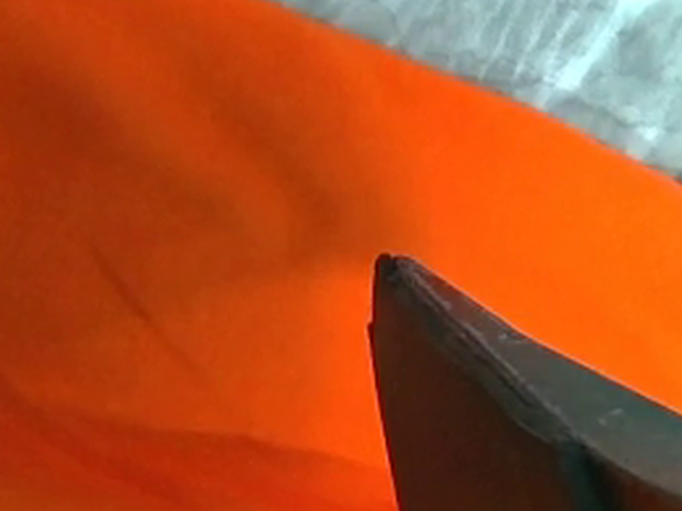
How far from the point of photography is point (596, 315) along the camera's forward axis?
220 mm

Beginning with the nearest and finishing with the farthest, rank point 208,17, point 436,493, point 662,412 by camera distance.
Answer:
1. point 662,412
2. point 436,493
3. point 208,17

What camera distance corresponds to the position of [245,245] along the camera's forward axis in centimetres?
17.4

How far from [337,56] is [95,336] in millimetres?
61

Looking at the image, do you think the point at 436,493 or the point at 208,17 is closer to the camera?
the point at 436,493

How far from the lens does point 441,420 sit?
0.385 feet

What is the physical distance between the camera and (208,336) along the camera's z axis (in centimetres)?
18.0

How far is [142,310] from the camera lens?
0.170 metres

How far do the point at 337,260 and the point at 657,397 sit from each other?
9.1 cm

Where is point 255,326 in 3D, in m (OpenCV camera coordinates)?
(-0.015, 0.012, 0.183)

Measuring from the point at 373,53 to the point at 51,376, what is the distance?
76mm

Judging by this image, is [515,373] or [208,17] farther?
[208,17]

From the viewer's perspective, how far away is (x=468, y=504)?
108 mm

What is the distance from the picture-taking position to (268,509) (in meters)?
0.197

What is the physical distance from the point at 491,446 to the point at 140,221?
0.264 ft

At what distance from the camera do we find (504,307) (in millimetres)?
207

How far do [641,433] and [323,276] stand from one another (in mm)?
99

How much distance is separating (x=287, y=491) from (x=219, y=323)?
0.129 ft

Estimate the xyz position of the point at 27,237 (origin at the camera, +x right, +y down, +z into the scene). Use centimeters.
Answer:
(-4.8, -0.3, 15.4)

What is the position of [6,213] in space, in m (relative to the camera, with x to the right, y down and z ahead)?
(-0.051, -0.006, 0.151)

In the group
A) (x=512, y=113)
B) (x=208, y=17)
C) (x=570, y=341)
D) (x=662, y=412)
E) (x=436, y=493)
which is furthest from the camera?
(x=570, y=341)

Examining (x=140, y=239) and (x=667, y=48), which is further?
(x=667, y=48)

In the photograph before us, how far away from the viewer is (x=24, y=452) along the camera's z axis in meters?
0.171
